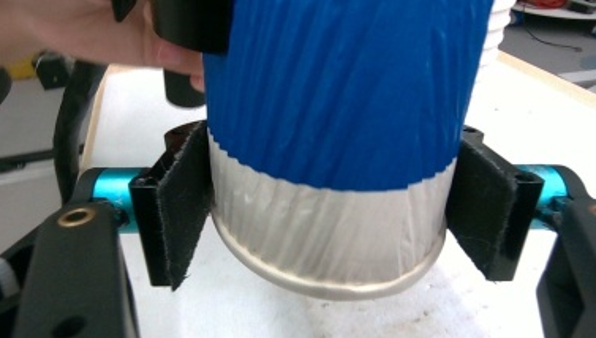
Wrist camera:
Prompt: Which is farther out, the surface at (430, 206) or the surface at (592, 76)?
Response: The surface at (592, 76) is deeper.

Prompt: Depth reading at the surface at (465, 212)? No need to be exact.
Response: Looks like 9 centimetres.

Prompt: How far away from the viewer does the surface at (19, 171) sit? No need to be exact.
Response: I'd say 135 centimetres.

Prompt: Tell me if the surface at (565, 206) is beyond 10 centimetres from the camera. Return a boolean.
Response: false

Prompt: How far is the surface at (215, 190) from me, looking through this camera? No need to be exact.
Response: I'd say 9 centimetres.

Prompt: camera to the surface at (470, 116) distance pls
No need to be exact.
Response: It's about 36 centimetres away.

